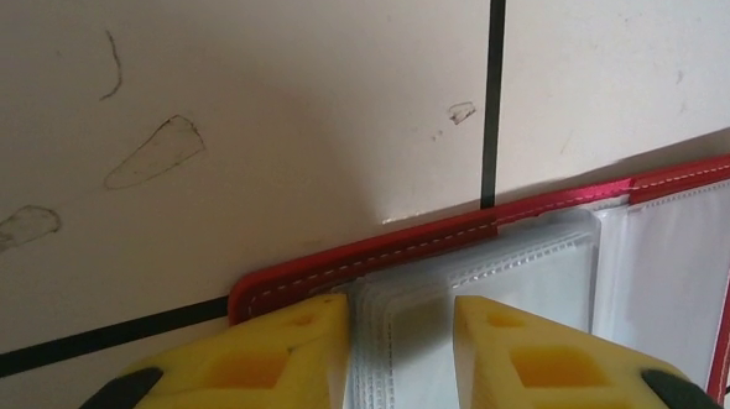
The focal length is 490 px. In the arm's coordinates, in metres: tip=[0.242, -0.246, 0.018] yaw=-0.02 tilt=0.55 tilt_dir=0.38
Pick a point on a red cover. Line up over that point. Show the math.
Red cover: pixel (433, 236)
Spot straight below the gripper: (400, 318)
Gap right in the image ~ 0.012 m
Gap up in the image ~ 0.012 m
Image right, in the arm's axes = (cos(yaw), sin(yaw)) = (cos(-0.02), sin(-0.02)) = (1.000, -0.020)
Image up, in the arm's axes = (-sin(yaw), cos(yaw)) = (0.020, 1.000)
Move = gap right * image right + gap up * image up = 0.012 * (1.000, -0.020) + 0.012 * (0.020, 1.000) = (0.012, 0.012) m
Target = tip + move = (0.242, -0.246) + (0.012, 0.012) = (0.254, -0.234) m
Distance to move = sqrt(0.012**2 + 0.012**2) = 0.017 m
Already lined up (within 0.02 m)? 0.017 < 0.02, so yes
